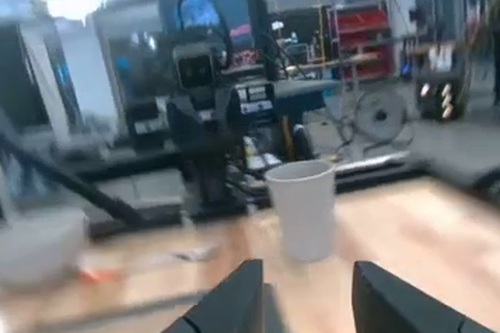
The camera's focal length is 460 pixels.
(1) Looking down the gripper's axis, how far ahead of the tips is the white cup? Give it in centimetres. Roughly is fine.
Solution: Approximately 39 centimeters.
